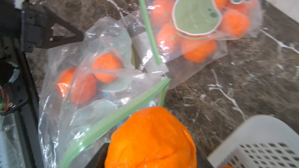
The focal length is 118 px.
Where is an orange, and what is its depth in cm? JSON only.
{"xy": [150, 144], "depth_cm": 6.9}
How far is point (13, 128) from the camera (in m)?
0.277
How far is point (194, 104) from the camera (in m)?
0.278
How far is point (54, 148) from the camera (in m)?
0.257
